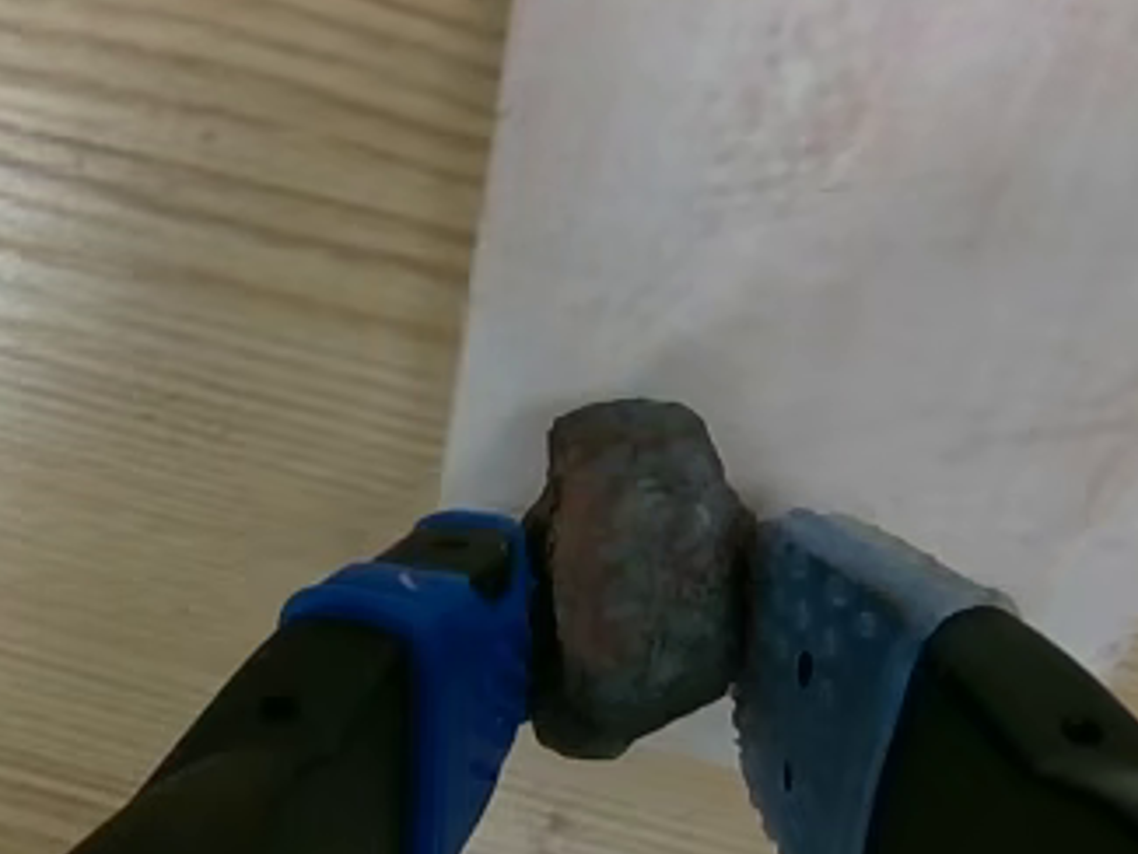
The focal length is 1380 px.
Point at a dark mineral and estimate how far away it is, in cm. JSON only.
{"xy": [635, 565], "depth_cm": 12.6}
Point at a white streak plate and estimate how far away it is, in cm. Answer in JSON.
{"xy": [996, 180], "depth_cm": 9.9}
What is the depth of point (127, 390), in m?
0.139
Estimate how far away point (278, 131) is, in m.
0.123
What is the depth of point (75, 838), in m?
0.174
